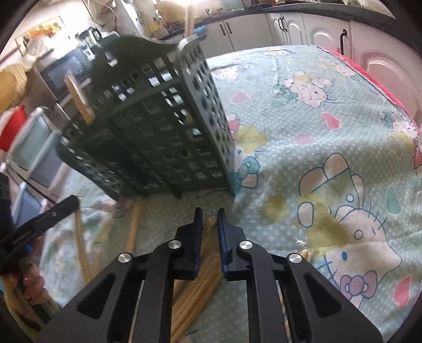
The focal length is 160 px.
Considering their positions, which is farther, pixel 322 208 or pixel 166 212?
pixel 166 212

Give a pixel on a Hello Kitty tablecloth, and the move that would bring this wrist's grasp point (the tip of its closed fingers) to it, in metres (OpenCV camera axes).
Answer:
[330,132], offset (0.131, -0.082, 0.008)

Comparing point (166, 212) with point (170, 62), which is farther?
point (166, 212)

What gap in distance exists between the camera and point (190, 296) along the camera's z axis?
0.10m

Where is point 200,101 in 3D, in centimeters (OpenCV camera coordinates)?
(-0.5, -4.1, 8.5)

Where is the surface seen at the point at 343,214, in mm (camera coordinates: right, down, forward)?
(105, 32, 92)

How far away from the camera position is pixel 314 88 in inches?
7.40

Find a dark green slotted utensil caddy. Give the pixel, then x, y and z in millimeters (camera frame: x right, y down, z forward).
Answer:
[163, 132], at (-29, -26, 97)

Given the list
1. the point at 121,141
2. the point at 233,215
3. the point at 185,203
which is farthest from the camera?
the point at 185,203

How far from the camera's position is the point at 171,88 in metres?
0.07

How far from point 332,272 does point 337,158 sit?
9.7 cm

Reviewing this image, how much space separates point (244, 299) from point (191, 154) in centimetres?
11.5

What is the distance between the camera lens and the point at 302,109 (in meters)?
0.17

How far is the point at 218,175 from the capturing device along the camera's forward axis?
13.3cm

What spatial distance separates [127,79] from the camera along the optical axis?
0.13 meters

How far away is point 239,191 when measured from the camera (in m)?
0.14

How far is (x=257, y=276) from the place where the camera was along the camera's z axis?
0.183 ft

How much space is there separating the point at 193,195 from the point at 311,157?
11.9cm

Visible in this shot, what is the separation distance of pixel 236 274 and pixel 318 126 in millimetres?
172
